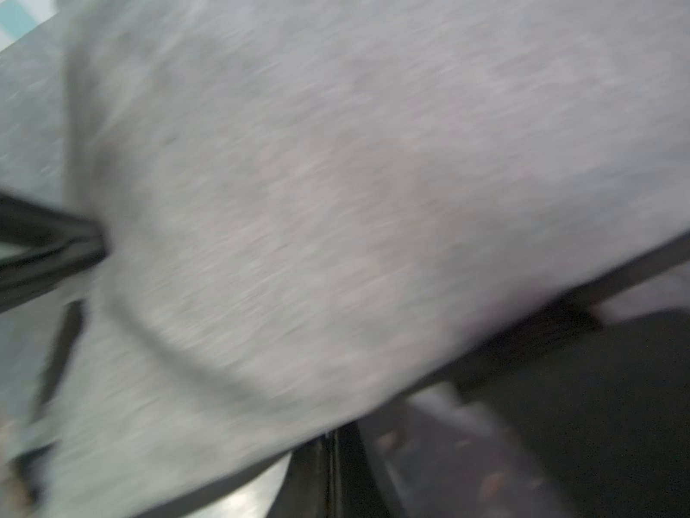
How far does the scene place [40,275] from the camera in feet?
0.306

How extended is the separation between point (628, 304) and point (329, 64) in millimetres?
125

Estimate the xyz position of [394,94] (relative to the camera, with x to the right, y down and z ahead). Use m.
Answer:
(0.017, -0.055, 0.103)

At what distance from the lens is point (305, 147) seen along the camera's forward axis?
0.099 metres

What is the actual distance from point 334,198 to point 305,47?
0.213 feet

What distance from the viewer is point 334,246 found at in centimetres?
9.0

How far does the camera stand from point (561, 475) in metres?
0.085

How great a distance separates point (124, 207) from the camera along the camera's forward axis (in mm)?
107

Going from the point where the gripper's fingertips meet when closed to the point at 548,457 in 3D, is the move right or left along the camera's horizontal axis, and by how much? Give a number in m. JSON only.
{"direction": "right", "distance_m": 0.062}

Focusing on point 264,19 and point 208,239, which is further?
point 264,19

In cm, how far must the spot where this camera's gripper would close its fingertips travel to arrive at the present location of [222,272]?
5.8

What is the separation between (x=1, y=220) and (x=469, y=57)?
6.81 inches

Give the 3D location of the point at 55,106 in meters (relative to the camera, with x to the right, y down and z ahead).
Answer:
(-0.198, -0.097, 0.187)

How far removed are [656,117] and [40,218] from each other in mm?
206

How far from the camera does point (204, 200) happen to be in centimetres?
9.8

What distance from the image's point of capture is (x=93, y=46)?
0.471 feet

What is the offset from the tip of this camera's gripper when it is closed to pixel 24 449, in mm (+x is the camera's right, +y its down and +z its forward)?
(-116, 17, 8)

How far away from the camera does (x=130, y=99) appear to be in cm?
12.1

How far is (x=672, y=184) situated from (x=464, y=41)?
77 mm

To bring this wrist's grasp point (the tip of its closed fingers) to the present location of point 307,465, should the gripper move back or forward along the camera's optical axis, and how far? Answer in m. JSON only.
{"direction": "back", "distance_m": 0.030}

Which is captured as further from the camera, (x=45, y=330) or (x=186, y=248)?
(x=45, y=330)

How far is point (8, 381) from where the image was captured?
11.5 cm

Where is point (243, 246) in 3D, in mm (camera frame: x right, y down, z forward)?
(-32, -4, 91)

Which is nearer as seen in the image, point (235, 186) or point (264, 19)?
point (235, 186)

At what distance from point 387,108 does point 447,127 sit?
0.071ft
